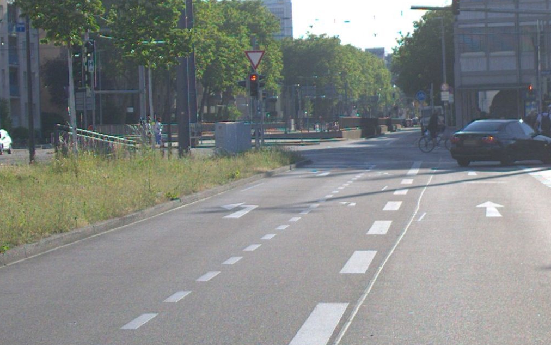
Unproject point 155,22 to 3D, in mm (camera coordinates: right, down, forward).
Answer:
(-3099, -3853, 48024)

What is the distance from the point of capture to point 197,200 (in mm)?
32399

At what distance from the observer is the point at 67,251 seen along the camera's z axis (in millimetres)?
21550

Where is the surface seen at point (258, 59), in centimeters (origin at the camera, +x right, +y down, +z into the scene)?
(-61, -410, 6808)

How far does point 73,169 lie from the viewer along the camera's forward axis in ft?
124

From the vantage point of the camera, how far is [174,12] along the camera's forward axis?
4806 centimetres

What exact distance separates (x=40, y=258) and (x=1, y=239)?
18.9 inches

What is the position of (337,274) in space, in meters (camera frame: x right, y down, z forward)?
(0.61, 0.99, 18.36)

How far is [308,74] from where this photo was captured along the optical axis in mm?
67873

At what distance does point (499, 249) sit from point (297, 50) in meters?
46.4

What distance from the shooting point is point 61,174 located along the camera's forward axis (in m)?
35.4

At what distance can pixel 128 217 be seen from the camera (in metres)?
26.6

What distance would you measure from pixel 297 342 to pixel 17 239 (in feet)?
27.8

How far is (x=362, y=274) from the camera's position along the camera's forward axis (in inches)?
724

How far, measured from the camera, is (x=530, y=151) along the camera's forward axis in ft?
185
